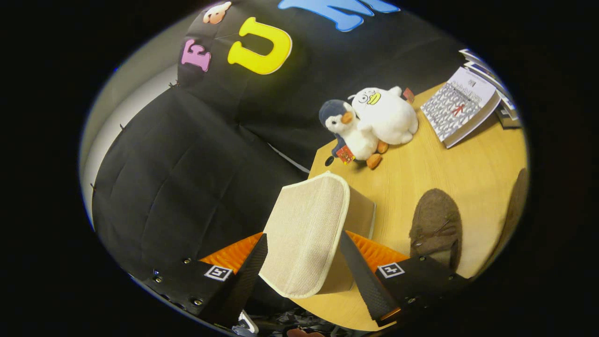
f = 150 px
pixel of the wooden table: 421,164
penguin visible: yes
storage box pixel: 361,212
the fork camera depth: fork not found
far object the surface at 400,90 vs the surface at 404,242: the surface at 400,90
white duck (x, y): 385,114
